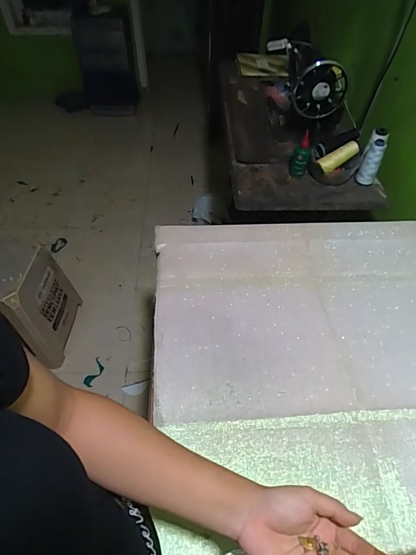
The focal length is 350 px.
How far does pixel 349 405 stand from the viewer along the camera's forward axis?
557 millimetres

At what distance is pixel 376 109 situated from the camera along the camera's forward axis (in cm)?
100.0

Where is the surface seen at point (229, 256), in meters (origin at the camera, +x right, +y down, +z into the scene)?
(0.045, -0.045, 0.753)

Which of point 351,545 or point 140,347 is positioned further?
point 140,347

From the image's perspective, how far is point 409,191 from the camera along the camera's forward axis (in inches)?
33.67

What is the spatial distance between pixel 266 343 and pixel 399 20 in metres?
0.92

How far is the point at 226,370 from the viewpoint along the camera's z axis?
59.3cm

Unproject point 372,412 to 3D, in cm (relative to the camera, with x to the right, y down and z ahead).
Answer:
(25.7, 21.1, 55.0)

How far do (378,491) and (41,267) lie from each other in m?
1.18

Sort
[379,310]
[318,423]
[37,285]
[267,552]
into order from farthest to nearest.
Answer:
1. [37,285]
2. [379,310]
3. [318,423]
4. [267,552]

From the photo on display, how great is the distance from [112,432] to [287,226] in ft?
1.95

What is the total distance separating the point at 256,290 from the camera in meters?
0.70

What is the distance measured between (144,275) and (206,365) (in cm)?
116.4

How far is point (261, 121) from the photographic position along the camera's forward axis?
1045 mm

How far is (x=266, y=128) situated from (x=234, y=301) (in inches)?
24.73

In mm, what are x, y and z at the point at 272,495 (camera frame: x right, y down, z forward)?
(60, 201, 325)

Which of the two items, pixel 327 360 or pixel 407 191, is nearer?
pixel 327 360

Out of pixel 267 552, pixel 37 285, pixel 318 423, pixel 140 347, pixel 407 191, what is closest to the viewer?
pixel 267 552

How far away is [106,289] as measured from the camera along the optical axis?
1664mm

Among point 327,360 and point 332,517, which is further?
point 327,360

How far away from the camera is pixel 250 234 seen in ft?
2.59

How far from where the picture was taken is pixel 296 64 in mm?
1116

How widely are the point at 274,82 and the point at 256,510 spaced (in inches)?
51.43
